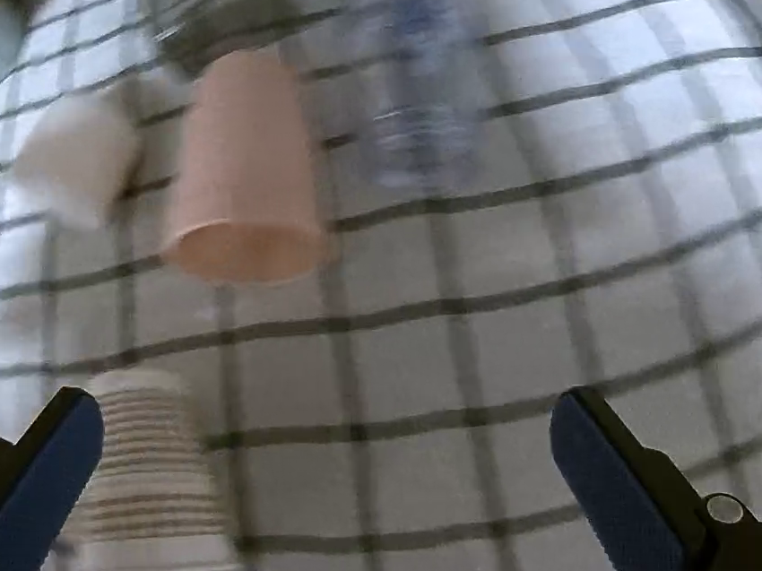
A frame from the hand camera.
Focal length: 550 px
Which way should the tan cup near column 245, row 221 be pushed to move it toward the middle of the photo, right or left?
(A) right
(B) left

(A)

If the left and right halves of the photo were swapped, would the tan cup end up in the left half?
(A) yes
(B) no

(B)

